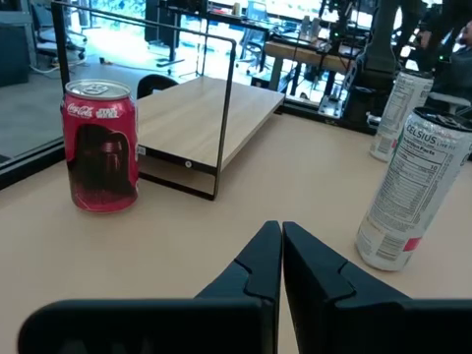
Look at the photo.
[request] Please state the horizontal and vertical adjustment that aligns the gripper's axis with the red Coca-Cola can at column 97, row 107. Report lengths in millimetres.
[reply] 139 millimetres left, then 22 millimetres up.
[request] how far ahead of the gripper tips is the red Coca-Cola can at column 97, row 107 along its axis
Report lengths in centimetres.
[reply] ~17.3 centimetres.
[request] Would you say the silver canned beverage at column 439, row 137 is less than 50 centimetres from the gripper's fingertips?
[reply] Yes.
